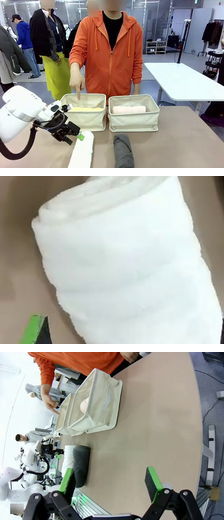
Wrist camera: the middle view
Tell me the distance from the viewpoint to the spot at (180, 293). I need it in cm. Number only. 15.9
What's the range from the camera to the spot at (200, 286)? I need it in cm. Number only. 16.7
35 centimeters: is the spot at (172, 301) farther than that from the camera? no
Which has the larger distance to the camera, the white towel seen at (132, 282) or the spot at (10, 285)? spot at (10, 285)
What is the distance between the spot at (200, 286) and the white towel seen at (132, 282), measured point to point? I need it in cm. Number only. 4.4
